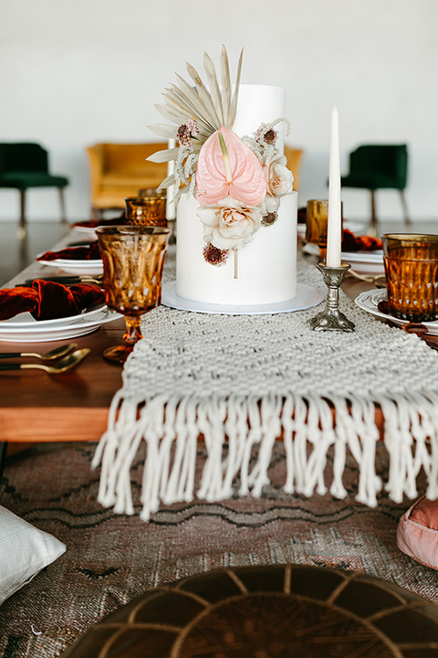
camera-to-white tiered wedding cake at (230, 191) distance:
1185mm
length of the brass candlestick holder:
75mm
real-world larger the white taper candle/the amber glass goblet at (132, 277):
the white taper candle
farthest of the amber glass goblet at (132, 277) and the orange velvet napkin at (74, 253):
the orange velvet napkin
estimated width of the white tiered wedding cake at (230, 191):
167mm
